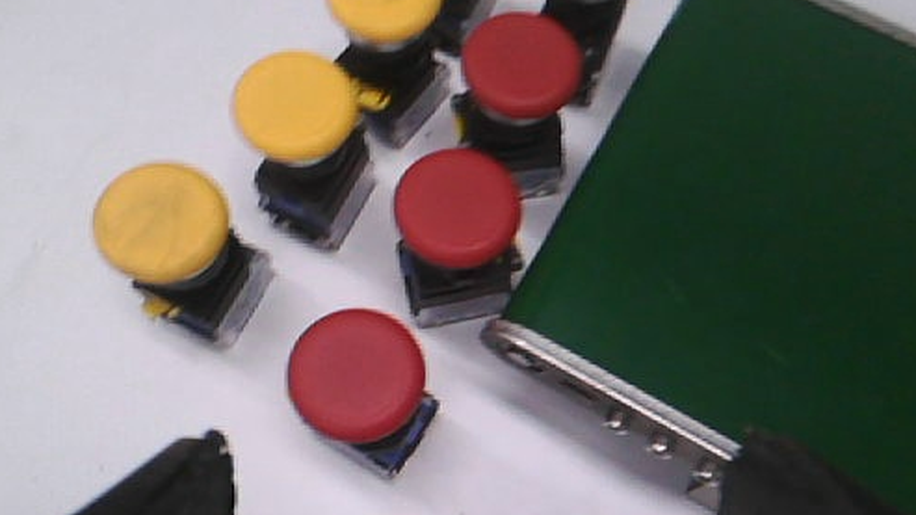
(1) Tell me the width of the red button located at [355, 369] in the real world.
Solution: around 4 cm
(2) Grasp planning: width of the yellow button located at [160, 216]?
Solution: around 4 cm
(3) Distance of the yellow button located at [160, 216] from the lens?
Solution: around 26 cm
